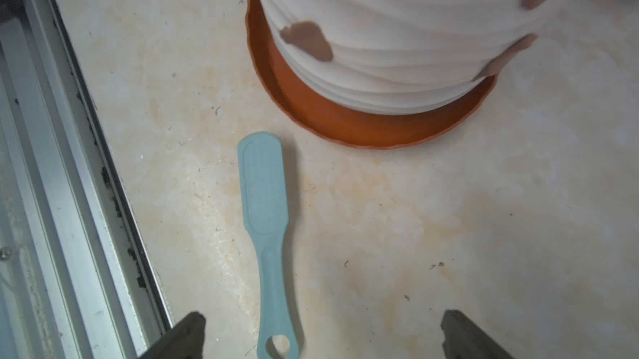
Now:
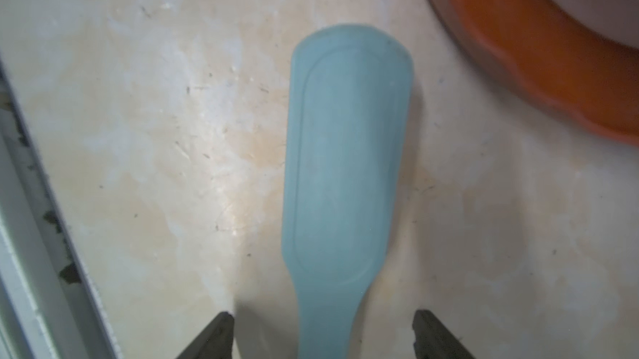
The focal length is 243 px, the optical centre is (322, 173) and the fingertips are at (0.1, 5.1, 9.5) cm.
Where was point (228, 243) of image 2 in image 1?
[222, 236]
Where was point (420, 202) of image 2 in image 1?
[310, 195]
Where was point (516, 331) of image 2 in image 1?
[375, 250]
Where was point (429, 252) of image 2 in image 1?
[320, 218]
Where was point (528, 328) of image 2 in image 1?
[380, 247]
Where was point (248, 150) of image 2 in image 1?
[227, 190]
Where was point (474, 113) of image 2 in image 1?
[324, 152]
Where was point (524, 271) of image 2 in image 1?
[368, 217]
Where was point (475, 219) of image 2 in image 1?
[338, 198]
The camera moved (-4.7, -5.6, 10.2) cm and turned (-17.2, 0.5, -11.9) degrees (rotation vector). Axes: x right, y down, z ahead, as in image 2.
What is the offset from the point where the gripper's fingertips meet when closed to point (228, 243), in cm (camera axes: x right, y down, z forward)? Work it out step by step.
In image 1: (222, 236)
Lens distortion: small
With the camera's turn undone = (222, 236) rotated by (17.2, -0.5, 11.9) degrees = (218, 141)
Shift in y = 141 - 243 = -102 px
Pixels from centre = 141 - 173 = -32 px
Depth = (focal length × move down - pixels from centre × move ahead) / shift = (243 × (-5.6) - (-32) × 10.2) / (-102) = (-1360.8 - (-326.4)) / (-102) = -1034.4 / (-102) = 10.1 cm
Right of the camera ≈ -3.9 cm
Down from the camera ≈ 2.7 cm
Offset = (right, down, depth) - fingertips = (-3.9, 2.7, 10.1) - (0.1, 5.1, 9.5) = (-4.0, -2.4, 0.6) cm
Is that point where the fingertips would close? no
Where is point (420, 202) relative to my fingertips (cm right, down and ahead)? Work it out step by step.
In image 1: (310, 195)
Lens distortion: small
With the camera's turn undone = (310, 195) rotated by (17.2, -0.5, 11.9) degrees = (311, 118)
Shift in x = 311 - 420 = -109 px
Pixels from centre = 311 - 322 = -11 px
Depth = (focal length × move right - pixels from centre × move ahead) / shift = (243 × (-4.7) - (-11) × 10.2) / (-109) = (-1142.1 - (-112.2)) / (-109) = -1029.9 / (-109) = 9.4 cm
Right of the camera = (x - centre x) × depth / focal length = (420 - 322) × 9.4 / 243 = 3.8 cm
Down from the camera = (y - centre y) × depth / focal length = (202 - 173) × 9.4 / 243 = 1.1 cm
Offset = (right, down, depth) - fingertips = (3.8, 1.1, 9.4) - (0.1, 5.1, 9.5) = (3.7, -4.0, -0.1) cm
Is that point where the fingertips would close? no
